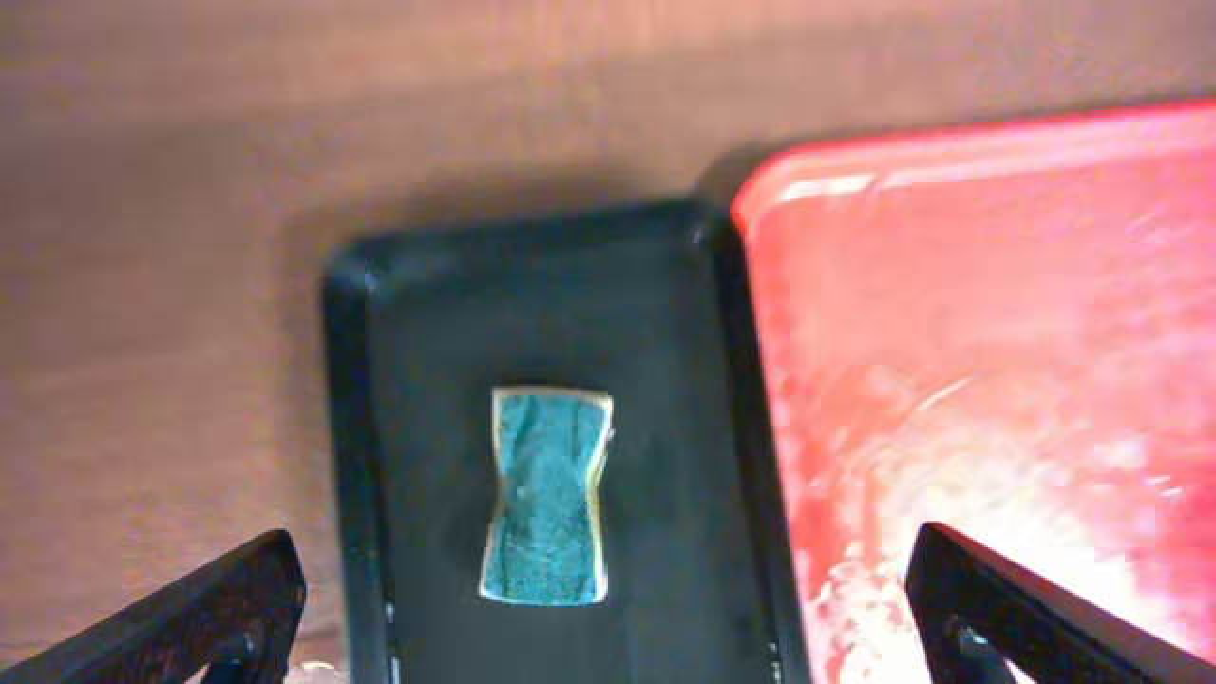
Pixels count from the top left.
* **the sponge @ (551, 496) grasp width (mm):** 46
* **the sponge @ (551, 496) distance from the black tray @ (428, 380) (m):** 0.086
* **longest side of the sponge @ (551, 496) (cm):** 9.4
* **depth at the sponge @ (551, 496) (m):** 0.270
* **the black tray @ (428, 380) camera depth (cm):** 30.1
